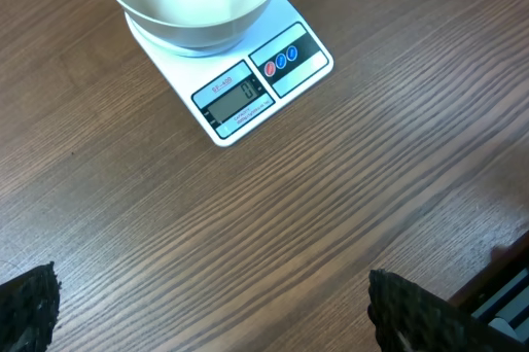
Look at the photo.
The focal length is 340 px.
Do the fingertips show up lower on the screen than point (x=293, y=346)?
No.
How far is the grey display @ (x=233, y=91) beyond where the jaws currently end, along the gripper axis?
Around 0.26 meters forward.
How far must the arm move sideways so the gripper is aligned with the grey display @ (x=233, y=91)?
Around 0.01 meters to the right.
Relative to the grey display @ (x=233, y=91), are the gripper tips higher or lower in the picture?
The gripper tips are lower in the picture.
